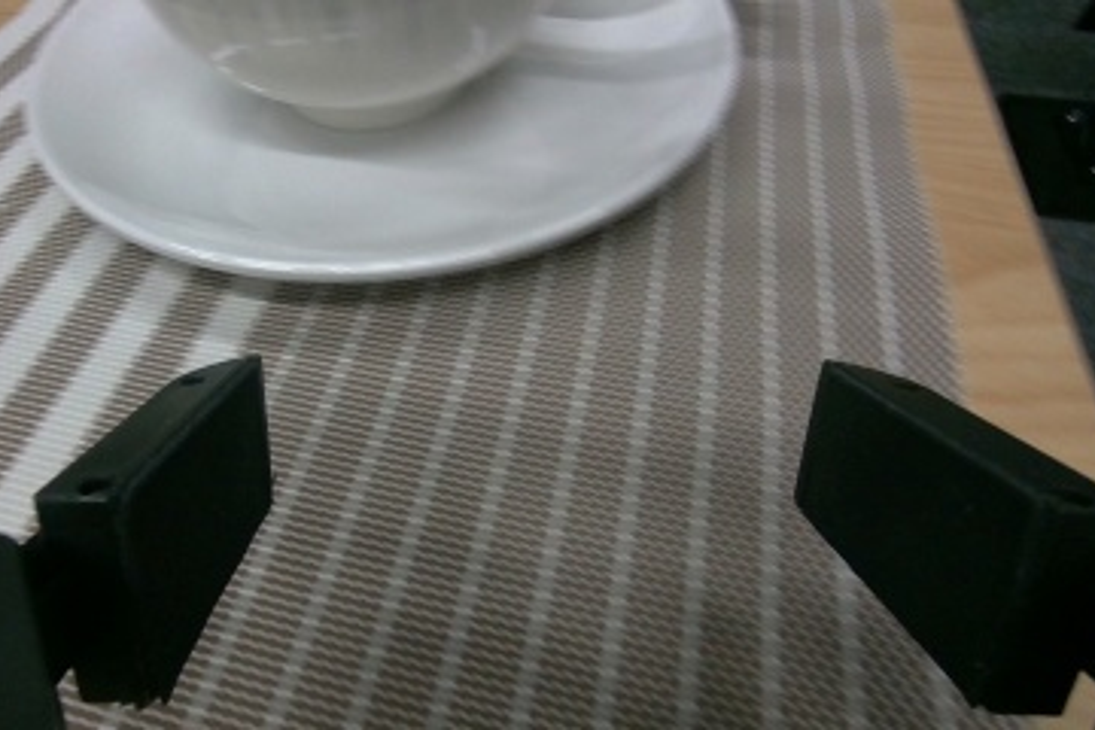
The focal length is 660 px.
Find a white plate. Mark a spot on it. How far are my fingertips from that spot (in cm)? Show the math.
Where the fingertips would meet: at (519, 403), depth ~ 11.2 cm
White plate: at (387, 184), depth ~ 17.3 cm
Forward = object depth - fingertip depth = 17.3 - 11.2 = 6.1 cm
Right of the fingertips ~ -3.0 cm
Down from the fingertips ~ -5.4 cm
Distance = sqrt(forward**2 + right**2 + down**2) = sqrt(6.1**2 + (-3.0)**2 + (-5.4)**2) = 8.7 cm
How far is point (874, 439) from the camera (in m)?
0.081
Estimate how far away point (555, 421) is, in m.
0.135
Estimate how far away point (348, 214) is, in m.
0.167
